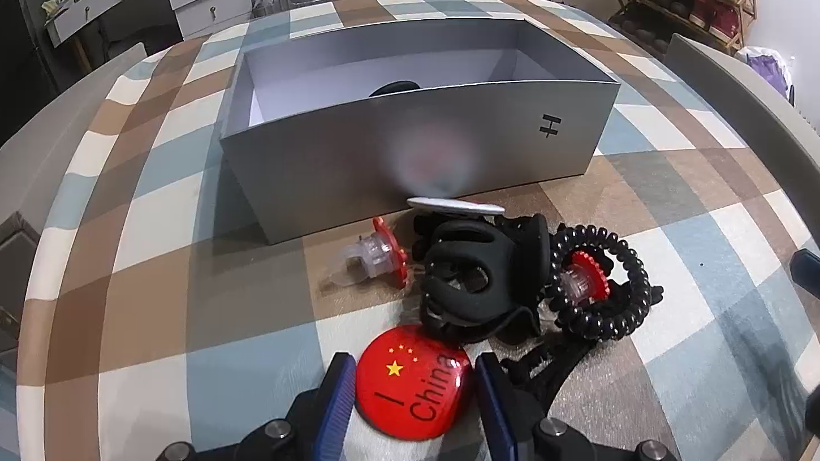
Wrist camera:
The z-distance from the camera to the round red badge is 4.6 inches.
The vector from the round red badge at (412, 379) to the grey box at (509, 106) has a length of 4.6 inches.
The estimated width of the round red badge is 1.5 inches.
